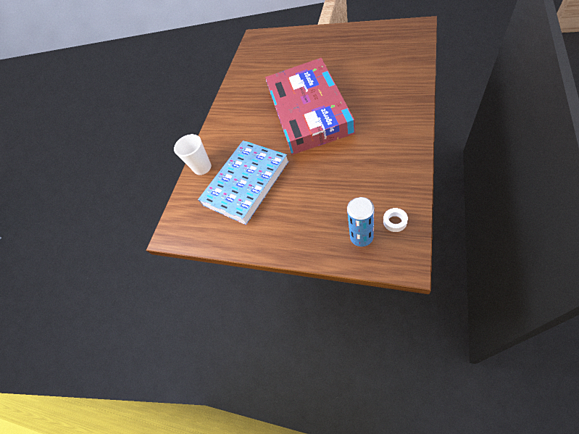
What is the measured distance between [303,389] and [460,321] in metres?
0.649

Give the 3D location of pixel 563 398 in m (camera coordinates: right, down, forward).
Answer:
(0.899, 0.595, 1.098)

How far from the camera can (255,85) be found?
1139mm

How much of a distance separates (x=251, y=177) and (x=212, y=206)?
13.0cm

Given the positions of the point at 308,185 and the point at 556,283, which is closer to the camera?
the point at 556,283

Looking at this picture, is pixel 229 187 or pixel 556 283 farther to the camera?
pixel 229 187

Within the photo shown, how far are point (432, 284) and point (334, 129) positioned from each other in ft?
2.712

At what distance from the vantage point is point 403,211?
771 mm

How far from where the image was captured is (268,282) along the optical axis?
150.9 centimetres

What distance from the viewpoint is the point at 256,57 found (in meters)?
1.219

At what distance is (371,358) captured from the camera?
127.2cm

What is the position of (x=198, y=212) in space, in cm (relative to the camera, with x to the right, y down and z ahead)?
(-24.7, -1.2, 91.2)

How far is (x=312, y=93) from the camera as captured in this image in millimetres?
982

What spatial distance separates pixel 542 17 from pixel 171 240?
110.9cm

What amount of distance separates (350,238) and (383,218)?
9.0 cm

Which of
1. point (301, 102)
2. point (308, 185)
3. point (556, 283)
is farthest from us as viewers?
point (301, 102)

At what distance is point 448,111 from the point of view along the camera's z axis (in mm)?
1798

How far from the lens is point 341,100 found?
943 millimetres

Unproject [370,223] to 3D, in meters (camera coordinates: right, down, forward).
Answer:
(0.166, 0.013, 0.684)

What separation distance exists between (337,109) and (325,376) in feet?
3.171

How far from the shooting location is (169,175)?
1.974 m

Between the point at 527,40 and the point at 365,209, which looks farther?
the point at 527,40

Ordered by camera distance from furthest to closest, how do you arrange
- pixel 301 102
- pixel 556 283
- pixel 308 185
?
pixel 301 102, pixel 308 185, pixel 556 283
